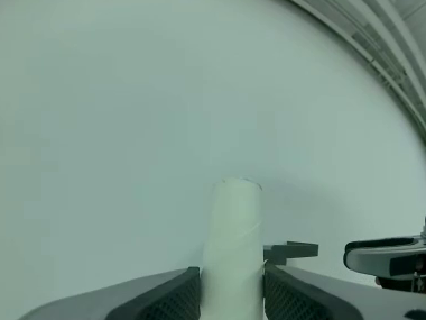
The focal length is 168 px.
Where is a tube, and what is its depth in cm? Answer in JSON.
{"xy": [231, 258], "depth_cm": 9.7}
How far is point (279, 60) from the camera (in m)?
0.546
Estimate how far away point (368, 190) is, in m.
0.550
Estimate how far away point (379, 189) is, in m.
0.598
